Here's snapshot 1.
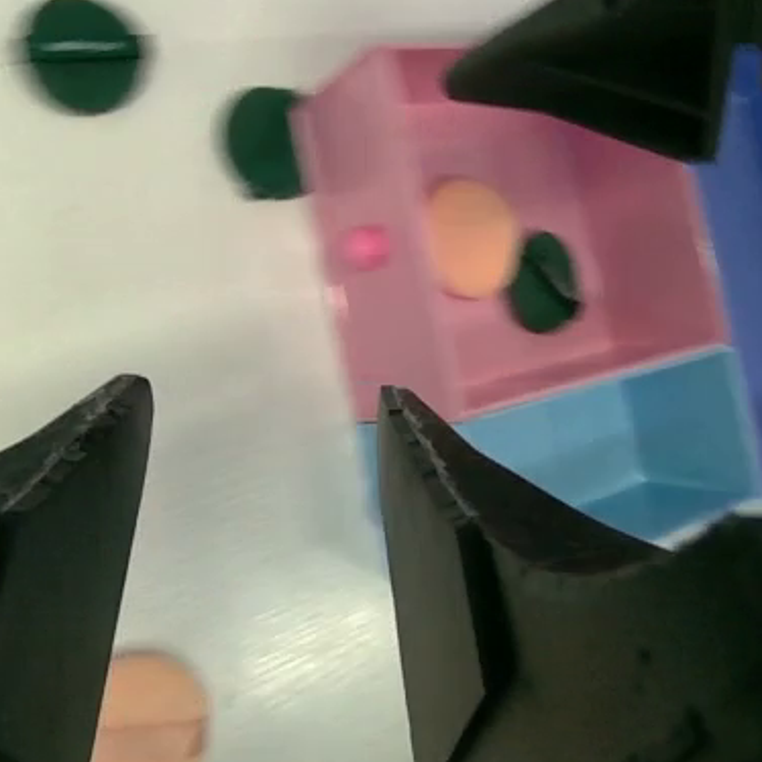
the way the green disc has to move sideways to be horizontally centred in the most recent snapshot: right.
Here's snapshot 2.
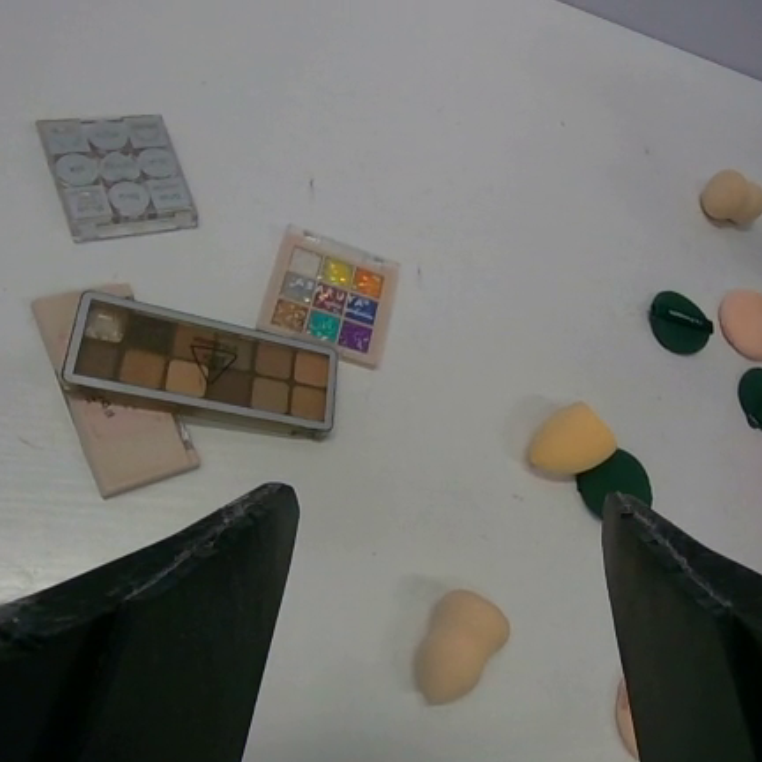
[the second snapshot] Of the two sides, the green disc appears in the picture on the right.
